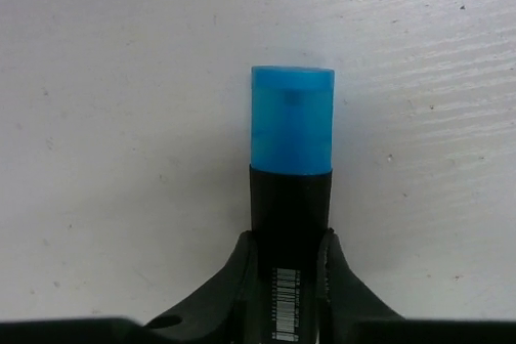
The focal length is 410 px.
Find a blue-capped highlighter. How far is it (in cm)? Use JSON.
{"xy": [292, 126], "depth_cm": 12.1}
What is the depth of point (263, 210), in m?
0.133
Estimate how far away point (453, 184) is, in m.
0.139
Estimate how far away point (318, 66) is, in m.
0.131
